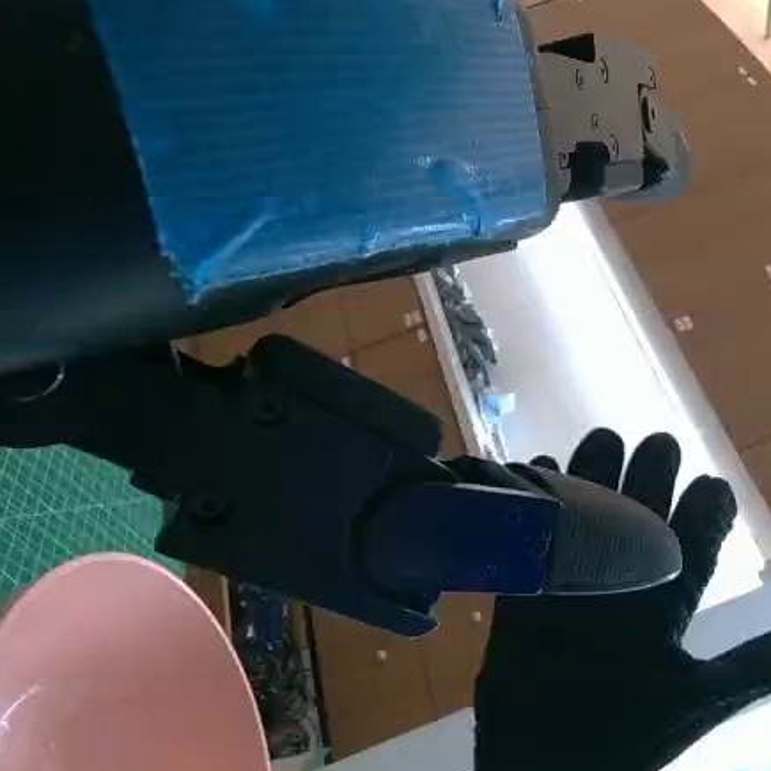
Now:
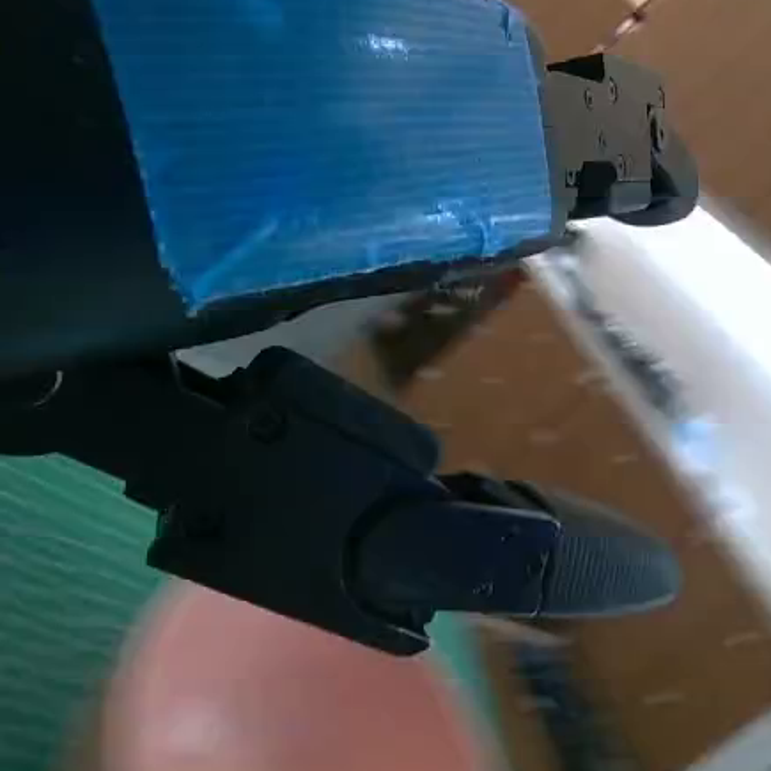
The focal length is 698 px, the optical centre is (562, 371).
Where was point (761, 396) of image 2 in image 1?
[572, 393]
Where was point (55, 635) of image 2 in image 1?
out of view
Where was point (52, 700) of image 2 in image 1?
out of view
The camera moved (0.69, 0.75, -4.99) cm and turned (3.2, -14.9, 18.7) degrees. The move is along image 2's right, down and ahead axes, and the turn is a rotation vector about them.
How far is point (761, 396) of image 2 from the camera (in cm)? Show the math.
In image 1: (572, 393)
Lens distortion: small
Without the rotation = (572, 393) rotated by (-3.2, 14.9, -18.7) degrees = (769, 398)
Disparity in x = 769 - 761 = 8 px, too small to triangulate
Depth by eye ≈ 225.4 cm
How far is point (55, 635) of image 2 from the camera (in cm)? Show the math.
In image 1: out of view, so can't triangulate
Depth by eye ≈ 32.2 cm
